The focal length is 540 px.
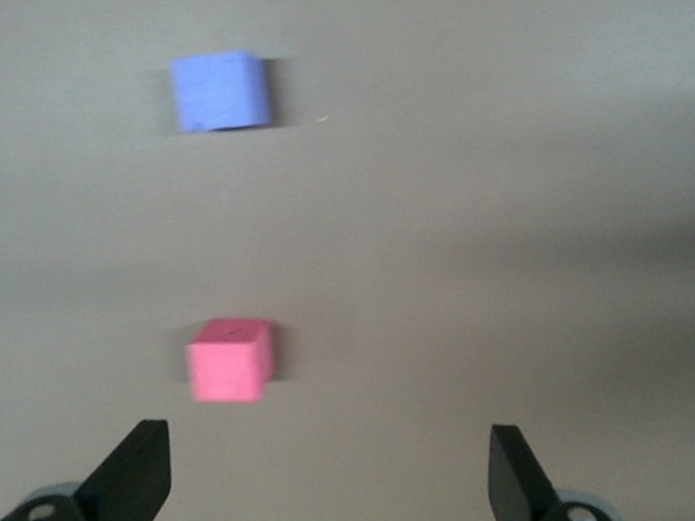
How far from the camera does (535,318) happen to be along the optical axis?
0.536 m

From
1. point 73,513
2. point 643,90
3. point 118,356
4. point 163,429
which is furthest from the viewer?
point 118,356

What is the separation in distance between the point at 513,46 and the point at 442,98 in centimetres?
7.6

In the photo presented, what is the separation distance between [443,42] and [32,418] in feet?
1.926

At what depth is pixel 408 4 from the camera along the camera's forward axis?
466mm

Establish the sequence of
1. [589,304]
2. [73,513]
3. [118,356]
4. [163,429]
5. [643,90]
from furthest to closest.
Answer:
1. [118,356]
2. [589,304]
3. [643,90]
4. [163,429]
5. [73,513]

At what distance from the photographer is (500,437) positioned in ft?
0.472

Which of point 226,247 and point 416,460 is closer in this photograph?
point 226,247

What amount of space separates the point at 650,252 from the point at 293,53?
38.4 cm

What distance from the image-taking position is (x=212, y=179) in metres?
0.524

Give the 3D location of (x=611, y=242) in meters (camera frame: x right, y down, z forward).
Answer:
(0.253, -0.017, 0.509)

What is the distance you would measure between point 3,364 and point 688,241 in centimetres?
71.6

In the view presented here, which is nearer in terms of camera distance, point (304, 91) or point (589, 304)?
point (304, 91)

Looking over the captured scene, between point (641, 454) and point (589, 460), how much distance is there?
2.13 inches

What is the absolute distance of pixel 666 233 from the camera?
1.647 feet

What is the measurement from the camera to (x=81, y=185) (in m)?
0.536

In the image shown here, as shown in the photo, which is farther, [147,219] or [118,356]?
[118,356]

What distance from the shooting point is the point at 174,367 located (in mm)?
583

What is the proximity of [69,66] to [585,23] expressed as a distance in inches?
18.40

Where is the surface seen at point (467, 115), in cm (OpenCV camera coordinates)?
(10.9, -13.2, 48.8)

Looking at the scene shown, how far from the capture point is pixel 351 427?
0.586m

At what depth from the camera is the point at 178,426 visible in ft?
1.978

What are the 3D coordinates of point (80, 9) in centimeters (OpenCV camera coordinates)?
(-24.1, -22.7, 49.0)
